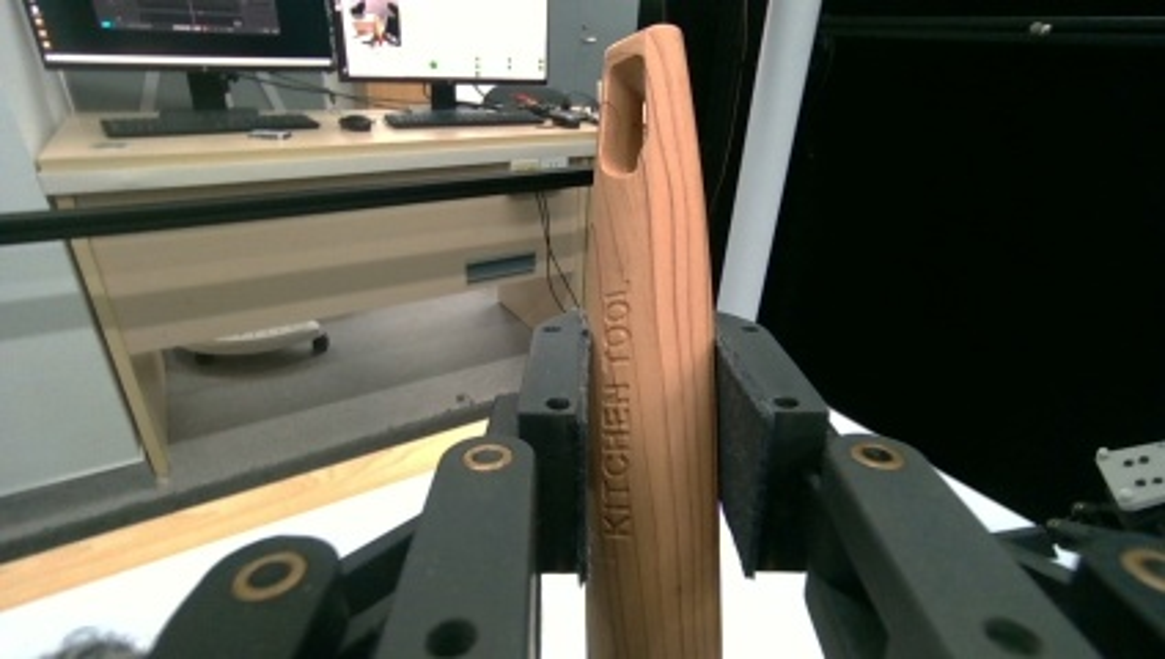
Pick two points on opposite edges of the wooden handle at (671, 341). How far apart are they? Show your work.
Physical size ≈ 1.8 cm
Edge pixels: (595, 342), (713, 341)
Size in pixels = √((713 - 595)² + (342 - 341)²) = 118 px
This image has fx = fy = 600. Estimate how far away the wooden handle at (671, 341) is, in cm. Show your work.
Depth = focal length · physical size / size in pixels = 600 · 1.8 / 118 = 9.2 cm
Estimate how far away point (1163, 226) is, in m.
0.873
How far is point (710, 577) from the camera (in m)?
0.091
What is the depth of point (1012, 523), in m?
0.508
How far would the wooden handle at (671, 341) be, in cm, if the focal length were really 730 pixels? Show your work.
Depth = focal length · physical size / size in pixels = 730 · 1.8 / 118 = 11.1 cm
